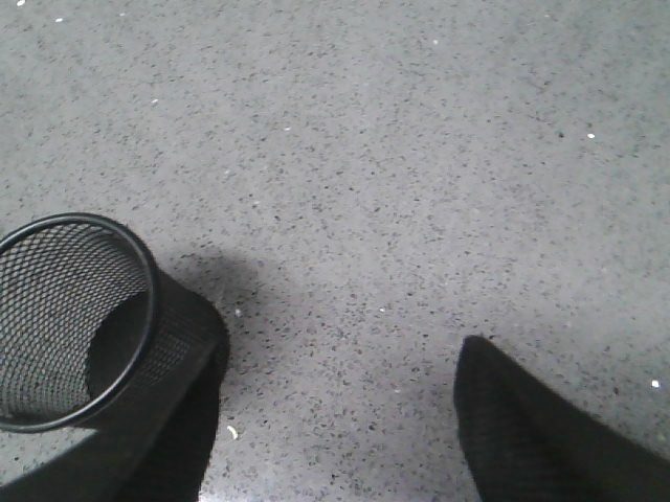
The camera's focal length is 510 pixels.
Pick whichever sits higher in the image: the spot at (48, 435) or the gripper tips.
the gripper tips
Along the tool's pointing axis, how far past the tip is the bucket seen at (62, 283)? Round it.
roughly 14 centimetres
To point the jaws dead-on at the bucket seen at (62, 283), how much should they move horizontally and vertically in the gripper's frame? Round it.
14 centimetres to the left and 4 centimetres down
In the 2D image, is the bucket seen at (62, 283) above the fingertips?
yes
